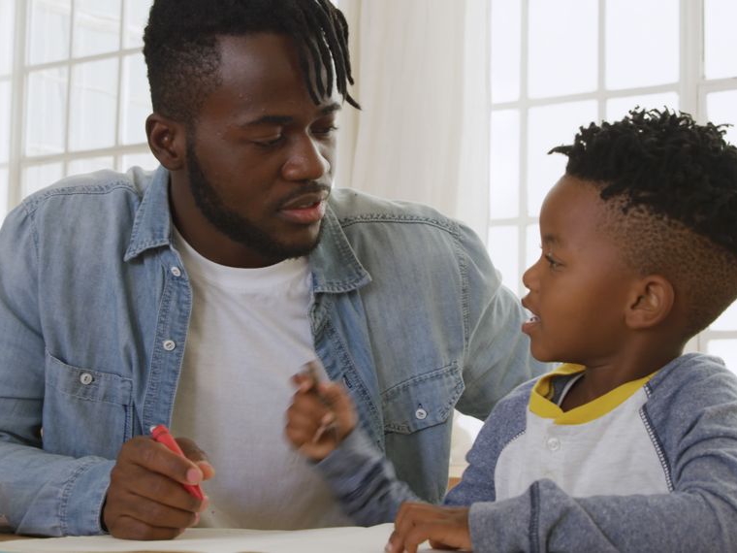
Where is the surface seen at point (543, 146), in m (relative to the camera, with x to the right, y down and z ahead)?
(0.47, -0.35, 3.03)

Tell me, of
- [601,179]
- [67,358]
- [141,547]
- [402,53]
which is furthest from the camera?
[402,53]

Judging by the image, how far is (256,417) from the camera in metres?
1.43

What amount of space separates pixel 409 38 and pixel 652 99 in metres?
0.64

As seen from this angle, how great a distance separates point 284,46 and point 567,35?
1.78 meters

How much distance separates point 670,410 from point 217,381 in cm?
62

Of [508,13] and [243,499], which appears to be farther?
[508,13]

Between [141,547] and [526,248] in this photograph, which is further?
[526,248]

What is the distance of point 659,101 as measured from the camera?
9.40ft

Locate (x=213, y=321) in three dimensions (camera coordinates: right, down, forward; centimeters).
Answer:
(-20, 6, 147)

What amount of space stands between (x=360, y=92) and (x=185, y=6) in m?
1.39

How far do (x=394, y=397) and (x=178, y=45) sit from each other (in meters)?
0.54

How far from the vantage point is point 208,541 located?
3.16 ft

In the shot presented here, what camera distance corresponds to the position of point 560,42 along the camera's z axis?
3030 mm

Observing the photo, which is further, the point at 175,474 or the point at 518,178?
the point at 518,178

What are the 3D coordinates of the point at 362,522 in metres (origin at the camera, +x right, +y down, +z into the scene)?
(-0.01, 0.26, 1.18)

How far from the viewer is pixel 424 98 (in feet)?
9.10

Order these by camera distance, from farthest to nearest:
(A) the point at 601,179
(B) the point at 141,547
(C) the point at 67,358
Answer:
(C) the point at 67,358 > (A) the point at 601,179 > (B) the point at 141,547

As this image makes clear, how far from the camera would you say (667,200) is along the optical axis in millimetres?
1076

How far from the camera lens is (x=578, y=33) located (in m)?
3.00

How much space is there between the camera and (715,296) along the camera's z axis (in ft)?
3.64

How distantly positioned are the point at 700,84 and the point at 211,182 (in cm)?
172

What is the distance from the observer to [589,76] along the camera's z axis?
2.98 meters
